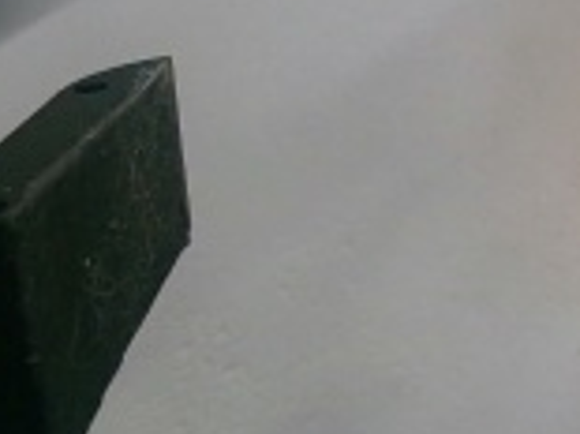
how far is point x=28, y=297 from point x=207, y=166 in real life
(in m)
0.144
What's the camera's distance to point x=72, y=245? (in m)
0.083
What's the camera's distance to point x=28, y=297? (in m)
0.077
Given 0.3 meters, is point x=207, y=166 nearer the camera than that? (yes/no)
yes
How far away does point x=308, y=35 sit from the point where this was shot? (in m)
0.229
